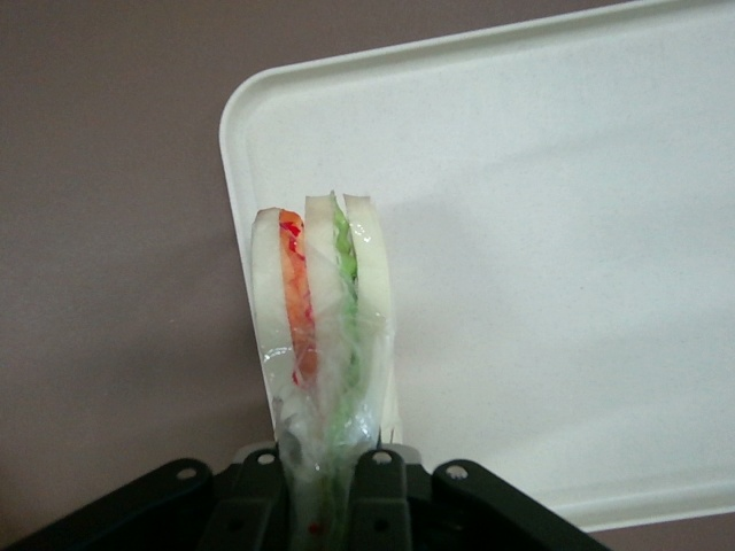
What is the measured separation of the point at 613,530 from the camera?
0.250 meters

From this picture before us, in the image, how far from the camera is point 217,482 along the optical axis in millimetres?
115

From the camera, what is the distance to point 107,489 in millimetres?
257

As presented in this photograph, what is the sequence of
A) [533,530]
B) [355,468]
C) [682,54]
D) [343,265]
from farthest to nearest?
[682,54]
[343,265]
[355,468]
[533,530]

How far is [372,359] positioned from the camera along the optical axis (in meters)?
0.149

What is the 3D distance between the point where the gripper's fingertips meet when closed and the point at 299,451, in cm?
3.4

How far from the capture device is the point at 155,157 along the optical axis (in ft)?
0.795

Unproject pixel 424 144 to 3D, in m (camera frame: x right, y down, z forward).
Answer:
(0.028, -0.073, 0.236)

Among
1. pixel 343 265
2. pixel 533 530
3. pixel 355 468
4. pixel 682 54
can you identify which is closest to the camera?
pixel 533 530

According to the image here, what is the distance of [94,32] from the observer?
23.8 centimetres

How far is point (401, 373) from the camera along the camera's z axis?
245 mm

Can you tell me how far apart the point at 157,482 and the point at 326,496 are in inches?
1.73

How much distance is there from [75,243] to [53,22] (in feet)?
0.389

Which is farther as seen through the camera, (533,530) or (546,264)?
(546,264)

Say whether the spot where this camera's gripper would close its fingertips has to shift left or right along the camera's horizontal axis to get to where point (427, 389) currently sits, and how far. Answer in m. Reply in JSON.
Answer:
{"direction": "right", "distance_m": 0.044}

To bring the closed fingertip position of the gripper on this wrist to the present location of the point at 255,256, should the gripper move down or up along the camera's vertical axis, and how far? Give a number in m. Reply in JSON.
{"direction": "up", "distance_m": 0.062}

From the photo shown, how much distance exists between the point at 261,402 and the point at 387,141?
15.9 cm

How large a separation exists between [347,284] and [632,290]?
0.168m

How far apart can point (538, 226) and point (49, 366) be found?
28.4 centimetres

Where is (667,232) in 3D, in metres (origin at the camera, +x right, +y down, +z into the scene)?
(0.159, -0.026, 0.237)

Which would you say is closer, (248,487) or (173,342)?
(248,487)

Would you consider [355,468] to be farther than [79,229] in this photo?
No

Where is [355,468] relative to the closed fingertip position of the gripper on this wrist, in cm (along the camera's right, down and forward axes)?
(0.8, -0.4, -4.9)

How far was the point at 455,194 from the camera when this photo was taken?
23.8 centimetres

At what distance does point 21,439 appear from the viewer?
0.839ft

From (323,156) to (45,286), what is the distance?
17.3 centimetres

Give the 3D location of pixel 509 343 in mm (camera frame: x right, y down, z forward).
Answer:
(76, 34, 242)
